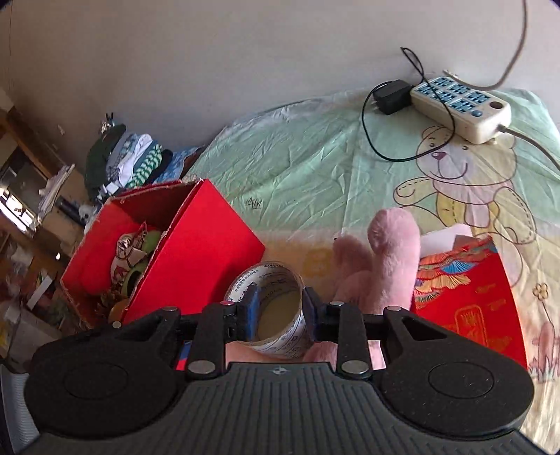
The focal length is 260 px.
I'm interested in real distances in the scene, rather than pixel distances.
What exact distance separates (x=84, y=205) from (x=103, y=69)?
57.9 centimetres

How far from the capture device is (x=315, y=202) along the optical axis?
13.42 inches

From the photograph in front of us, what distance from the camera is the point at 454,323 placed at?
142 millimetres

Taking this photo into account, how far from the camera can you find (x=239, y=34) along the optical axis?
0.444 metres

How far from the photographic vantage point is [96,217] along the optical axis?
0.380 metres

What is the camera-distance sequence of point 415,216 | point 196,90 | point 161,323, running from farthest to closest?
point 196,90 → point 415,216 → point 161,323

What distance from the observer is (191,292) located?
235mm

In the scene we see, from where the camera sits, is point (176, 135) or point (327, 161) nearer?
point (327, 161)

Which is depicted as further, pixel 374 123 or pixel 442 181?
pixel 374 123

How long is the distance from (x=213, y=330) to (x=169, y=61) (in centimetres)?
74.7

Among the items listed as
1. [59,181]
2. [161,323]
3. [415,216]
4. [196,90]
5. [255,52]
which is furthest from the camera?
[59,181]

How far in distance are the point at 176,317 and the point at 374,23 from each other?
1.641ft

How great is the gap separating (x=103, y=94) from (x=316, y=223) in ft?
3.396

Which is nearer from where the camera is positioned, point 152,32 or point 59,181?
point 152,32

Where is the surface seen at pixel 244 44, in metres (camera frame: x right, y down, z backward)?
(-0.077, -0.398, -0.465)

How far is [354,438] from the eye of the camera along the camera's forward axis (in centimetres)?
3.5

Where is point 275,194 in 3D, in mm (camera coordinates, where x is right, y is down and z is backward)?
(-7, -51, -392)

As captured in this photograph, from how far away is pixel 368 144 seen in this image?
36.0 centimetres

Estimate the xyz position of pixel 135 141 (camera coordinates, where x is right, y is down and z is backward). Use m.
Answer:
(-0.427, -0.254, -0.656)

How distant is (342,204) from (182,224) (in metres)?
0.190

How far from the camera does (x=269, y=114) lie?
57.5cm

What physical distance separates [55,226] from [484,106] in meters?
1.603

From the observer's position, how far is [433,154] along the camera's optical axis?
0.291 meters
